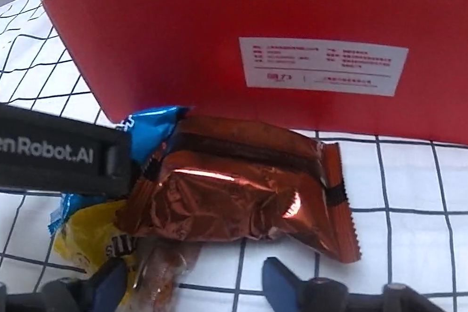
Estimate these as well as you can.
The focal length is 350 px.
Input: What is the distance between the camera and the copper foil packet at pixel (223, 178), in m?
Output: approx. 0.139 meters
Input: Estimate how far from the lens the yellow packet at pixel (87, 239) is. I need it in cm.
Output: approx. 15.2 centimeters
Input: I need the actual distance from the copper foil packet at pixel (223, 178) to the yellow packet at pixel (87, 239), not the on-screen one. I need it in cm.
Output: approx. 6.7 centimeters
